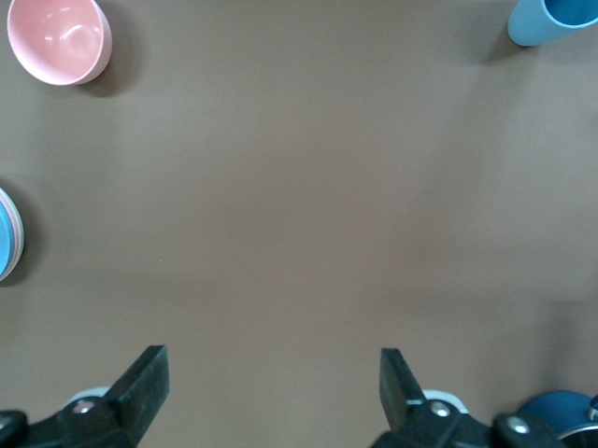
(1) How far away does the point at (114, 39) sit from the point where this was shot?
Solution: About 20.9 inches.
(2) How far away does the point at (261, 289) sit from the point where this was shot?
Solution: About 22.8 inches.
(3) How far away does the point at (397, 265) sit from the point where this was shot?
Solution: About 21.7 inches.
